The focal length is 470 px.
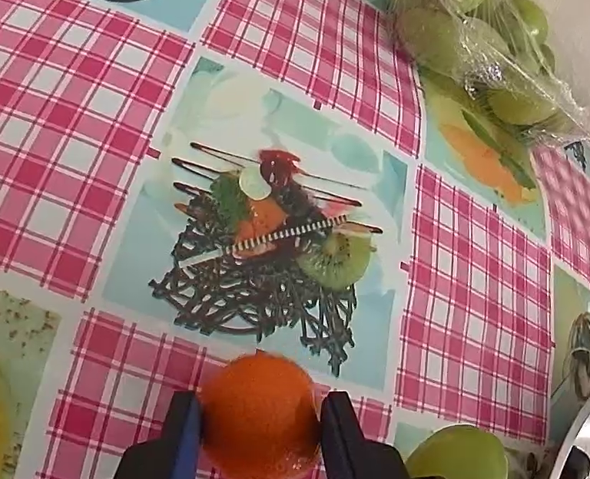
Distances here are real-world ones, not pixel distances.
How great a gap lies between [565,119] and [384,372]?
23.0 cm

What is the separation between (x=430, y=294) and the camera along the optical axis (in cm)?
21.0

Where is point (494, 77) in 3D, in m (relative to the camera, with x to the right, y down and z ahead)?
(0.124, -0.102, 0.262)

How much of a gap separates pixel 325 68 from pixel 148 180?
11.6cm

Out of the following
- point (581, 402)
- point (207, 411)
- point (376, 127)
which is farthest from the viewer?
point (581, 402)

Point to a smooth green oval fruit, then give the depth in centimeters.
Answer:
(459, 461), 12.5 centimeters

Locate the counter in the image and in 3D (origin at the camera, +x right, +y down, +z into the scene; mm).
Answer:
(14, 127), at (-98, -42, 143)

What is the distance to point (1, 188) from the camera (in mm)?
134

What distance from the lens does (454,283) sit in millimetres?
220

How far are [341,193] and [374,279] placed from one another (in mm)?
39

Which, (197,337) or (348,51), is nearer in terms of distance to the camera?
(197,337)

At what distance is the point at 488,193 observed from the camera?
26.3 cm

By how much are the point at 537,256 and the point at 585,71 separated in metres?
0.235

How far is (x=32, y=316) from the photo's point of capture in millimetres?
126

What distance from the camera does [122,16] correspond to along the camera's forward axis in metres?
0.182

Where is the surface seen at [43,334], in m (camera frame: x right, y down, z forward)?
(-0.076, 0.028, 0.126)

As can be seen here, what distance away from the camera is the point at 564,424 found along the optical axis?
0.237 m

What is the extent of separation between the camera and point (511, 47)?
280 millimetres

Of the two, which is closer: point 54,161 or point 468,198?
point 54,161

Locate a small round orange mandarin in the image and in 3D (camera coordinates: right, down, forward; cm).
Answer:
[258,419], at (-0.9, 4.5, 11.3)
